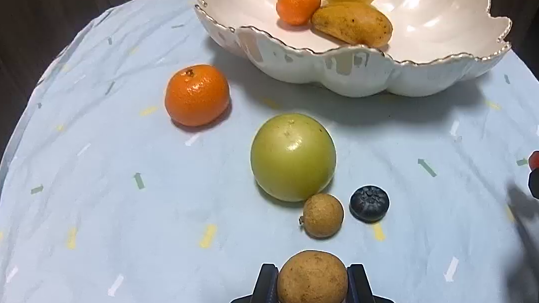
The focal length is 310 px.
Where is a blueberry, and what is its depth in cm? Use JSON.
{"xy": [368, 203], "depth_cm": 16.8}
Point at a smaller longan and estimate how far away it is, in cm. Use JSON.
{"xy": [323, 214], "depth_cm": 15.8}
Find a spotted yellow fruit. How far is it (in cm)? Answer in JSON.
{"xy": [353, 23], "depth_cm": 23.0}
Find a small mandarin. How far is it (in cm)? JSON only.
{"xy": [297, 4], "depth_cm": 24.4}
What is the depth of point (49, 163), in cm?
18.3
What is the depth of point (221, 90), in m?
0.197
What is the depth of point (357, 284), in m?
0.100
